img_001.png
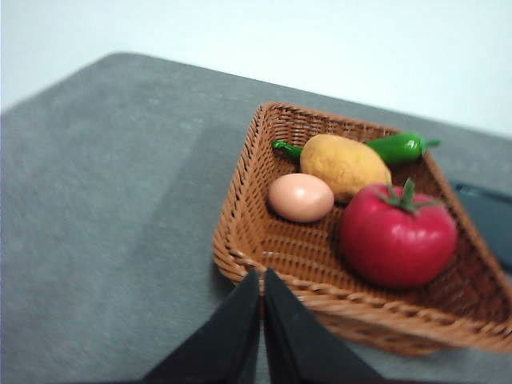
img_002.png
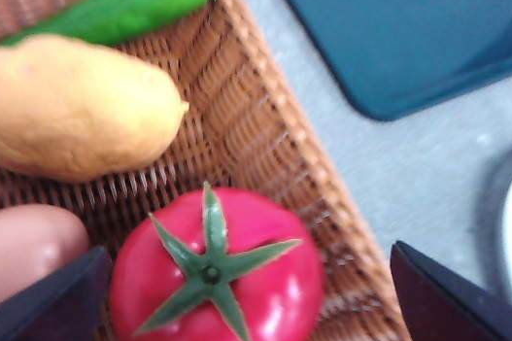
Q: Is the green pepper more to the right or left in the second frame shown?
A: Left.
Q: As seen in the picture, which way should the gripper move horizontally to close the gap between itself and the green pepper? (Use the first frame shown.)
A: Right.
